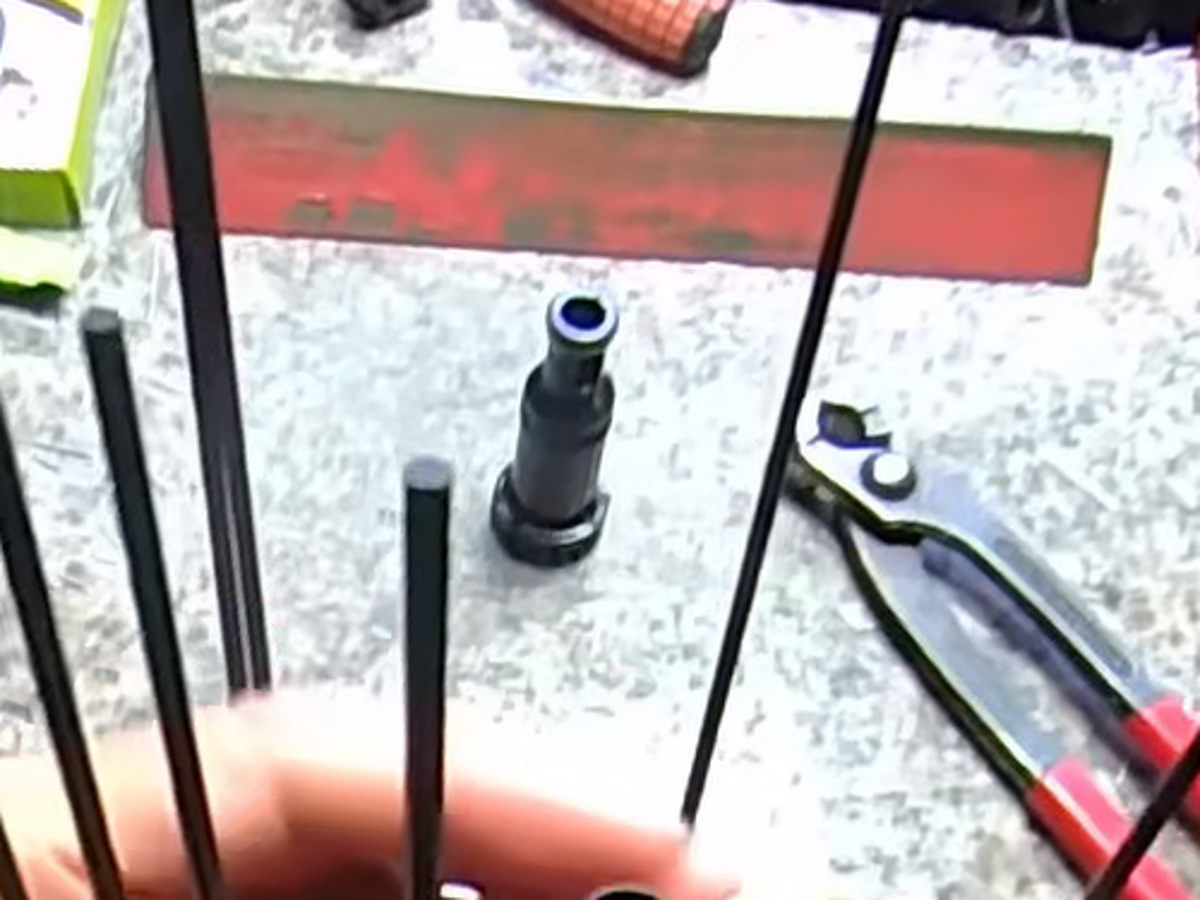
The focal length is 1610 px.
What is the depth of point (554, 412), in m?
0.315
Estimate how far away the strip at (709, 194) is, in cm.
38.6
